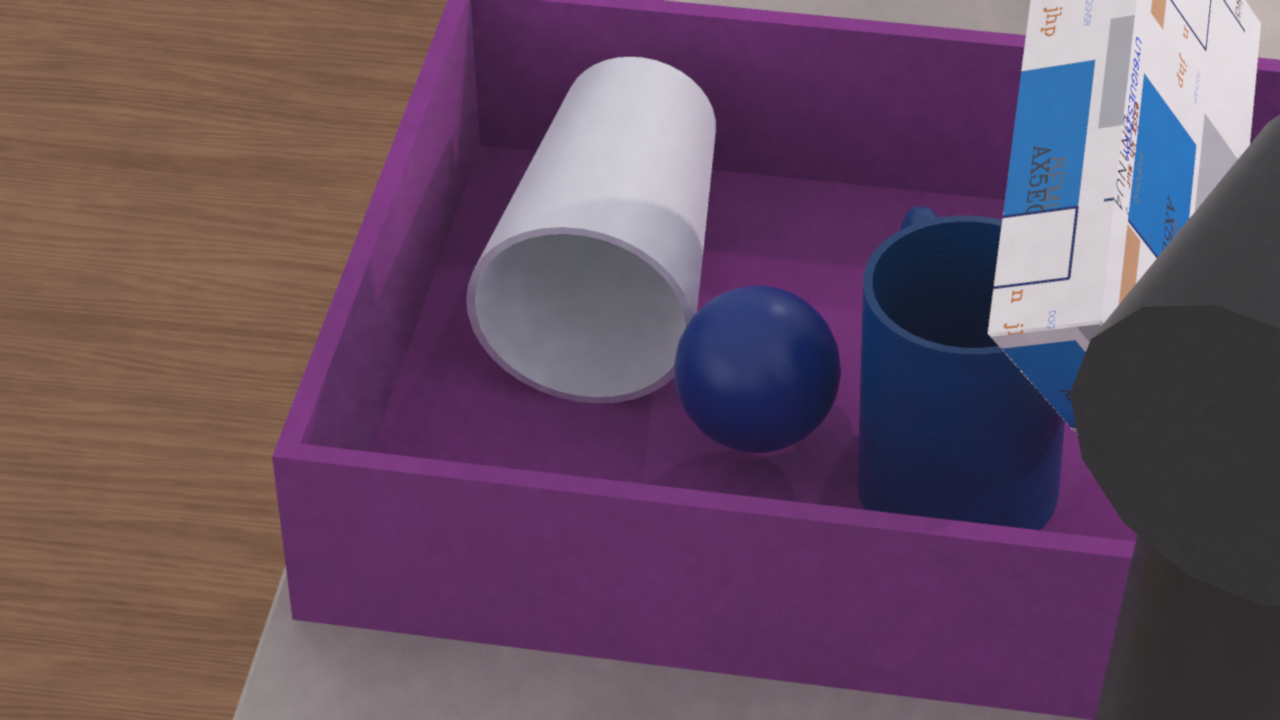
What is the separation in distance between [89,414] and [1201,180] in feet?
5.239

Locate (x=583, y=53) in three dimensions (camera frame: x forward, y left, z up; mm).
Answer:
(1317, 21, 114)

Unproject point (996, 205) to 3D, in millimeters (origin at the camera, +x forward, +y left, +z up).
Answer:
(1324, -133, 58)

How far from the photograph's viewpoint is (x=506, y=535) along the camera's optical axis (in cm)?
113.0

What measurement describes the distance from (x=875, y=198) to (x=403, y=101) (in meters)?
1.606

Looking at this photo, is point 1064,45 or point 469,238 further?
point 469,238

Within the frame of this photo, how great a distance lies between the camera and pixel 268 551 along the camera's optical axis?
251.9cm

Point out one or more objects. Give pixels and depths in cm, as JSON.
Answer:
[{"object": "box", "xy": [1111, 162], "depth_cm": 109.1}, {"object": "ball", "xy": [757, 369], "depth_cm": 117.4}]

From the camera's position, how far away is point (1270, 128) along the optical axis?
0.753 m

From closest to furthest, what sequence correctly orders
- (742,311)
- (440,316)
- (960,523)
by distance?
(960,523)
(742,311)
(440,316)

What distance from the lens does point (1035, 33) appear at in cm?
113.1

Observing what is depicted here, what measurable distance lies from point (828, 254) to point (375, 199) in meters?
0.182

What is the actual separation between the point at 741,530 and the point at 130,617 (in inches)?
56.09

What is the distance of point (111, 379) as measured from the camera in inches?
104.63

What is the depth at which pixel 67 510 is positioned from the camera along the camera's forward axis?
2.554m

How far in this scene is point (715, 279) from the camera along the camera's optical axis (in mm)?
1296

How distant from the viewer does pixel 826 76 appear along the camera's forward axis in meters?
1.303

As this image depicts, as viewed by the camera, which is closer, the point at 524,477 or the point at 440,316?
the point at 524,477
